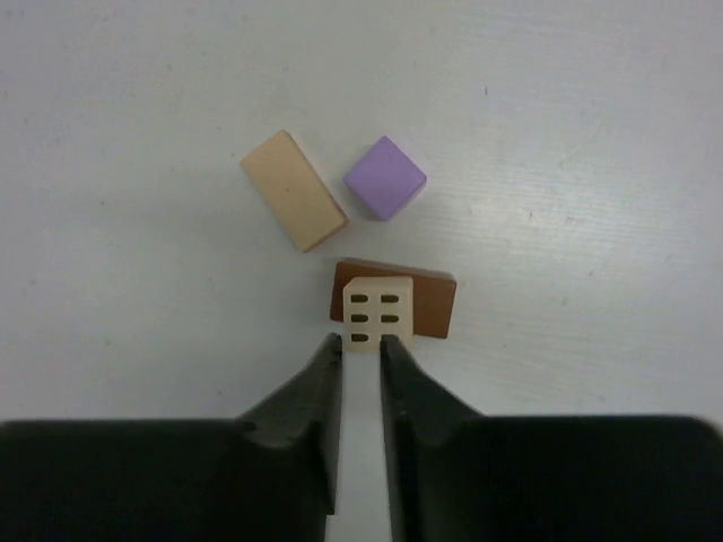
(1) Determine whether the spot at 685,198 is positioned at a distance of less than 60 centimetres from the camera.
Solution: Yes.
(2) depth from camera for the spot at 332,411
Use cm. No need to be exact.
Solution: About 10 centimetres from the camera.
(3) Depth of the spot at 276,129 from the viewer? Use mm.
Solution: The depth is 243 millimetres.
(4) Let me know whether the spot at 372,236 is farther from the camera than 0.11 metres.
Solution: Yes.
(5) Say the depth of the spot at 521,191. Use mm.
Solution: Depth: 232 millimetres.
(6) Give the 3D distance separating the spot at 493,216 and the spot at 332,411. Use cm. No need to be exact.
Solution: approx 17 centimetres
